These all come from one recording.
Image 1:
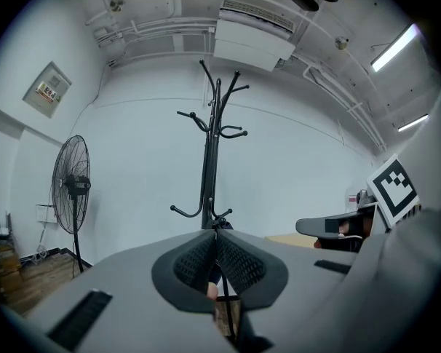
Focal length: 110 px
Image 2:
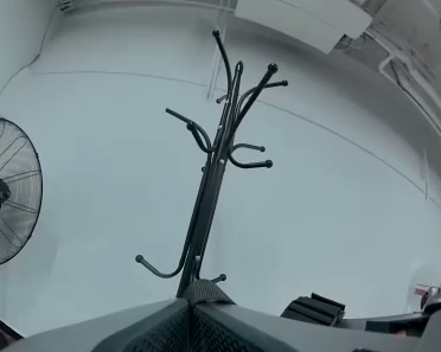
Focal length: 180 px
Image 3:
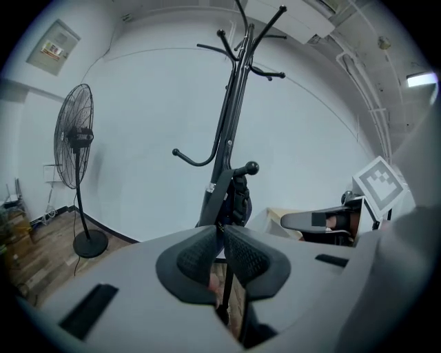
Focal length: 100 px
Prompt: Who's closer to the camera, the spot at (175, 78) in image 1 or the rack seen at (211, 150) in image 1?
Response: the rack seen at (211, 150) in image 1

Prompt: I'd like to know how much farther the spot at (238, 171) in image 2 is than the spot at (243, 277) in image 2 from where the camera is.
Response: 205 mm

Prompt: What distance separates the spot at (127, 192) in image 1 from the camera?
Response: 882 mm

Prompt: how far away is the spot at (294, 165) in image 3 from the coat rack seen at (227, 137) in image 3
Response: 1045 mm

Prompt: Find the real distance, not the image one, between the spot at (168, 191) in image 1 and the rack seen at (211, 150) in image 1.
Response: 717 mm

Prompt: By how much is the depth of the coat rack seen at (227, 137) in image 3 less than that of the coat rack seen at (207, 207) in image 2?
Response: 197 mm

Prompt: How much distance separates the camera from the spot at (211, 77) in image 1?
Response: 1284 mm

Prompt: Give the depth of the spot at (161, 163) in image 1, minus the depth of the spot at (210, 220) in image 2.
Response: 526 mm

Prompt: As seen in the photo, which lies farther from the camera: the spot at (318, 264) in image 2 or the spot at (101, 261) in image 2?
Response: the spot at (318, 264) in image 2

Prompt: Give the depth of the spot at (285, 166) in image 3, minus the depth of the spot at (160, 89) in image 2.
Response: -323 mm

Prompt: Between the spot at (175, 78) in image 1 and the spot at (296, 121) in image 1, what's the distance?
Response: 1890 mm

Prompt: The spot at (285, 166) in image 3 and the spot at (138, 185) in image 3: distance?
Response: 1448 mm

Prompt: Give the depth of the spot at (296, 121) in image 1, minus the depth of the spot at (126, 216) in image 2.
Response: 437 mm

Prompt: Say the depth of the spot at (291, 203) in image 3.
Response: 1045 mm

